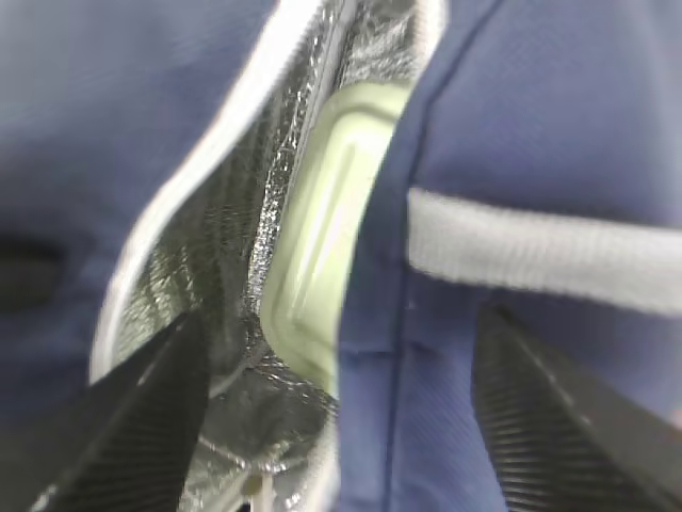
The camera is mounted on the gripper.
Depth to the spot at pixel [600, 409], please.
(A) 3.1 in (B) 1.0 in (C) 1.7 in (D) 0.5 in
(A) 3.1 in

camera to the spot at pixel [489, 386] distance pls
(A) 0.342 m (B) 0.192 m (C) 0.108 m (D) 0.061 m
(C) 0.108 m

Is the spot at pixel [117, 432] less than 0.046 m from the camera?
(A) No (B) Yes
(A) No

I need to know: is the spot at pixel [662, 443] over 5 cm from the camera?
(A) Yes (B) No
(A) Yes

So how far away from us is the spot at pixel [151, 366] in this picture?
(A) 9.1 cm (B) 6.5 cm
(A) 9.1 cm

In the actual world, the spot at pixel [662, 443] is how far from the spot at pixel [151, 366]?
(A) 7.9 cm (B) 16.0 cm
(A) 7.9 cm

